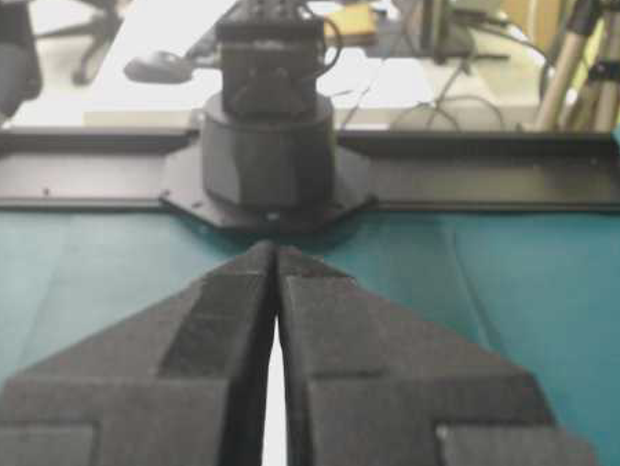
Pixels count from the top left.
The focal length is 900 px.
The 3D distance between the point at (178, 35) and the point at (616, 258) comes to 102.9 centimeters.
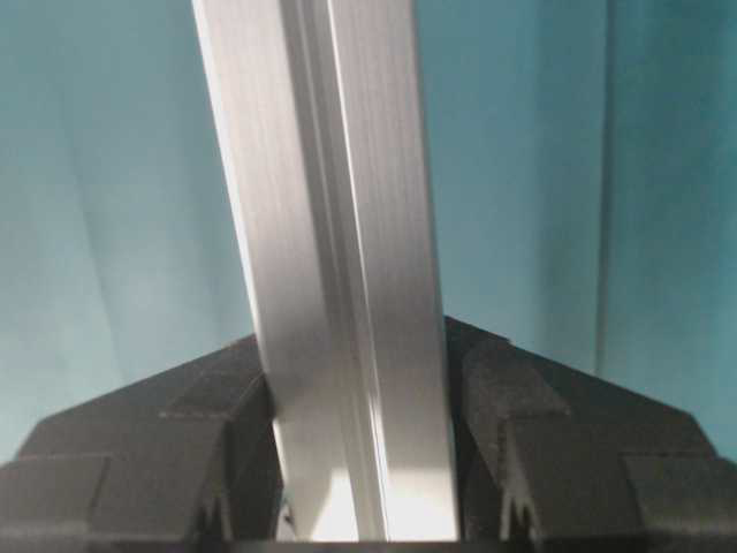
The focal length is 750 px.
The 3D distance between the point at (632, 174) and the point at (572, 361) comes to 13.0 centimeters.
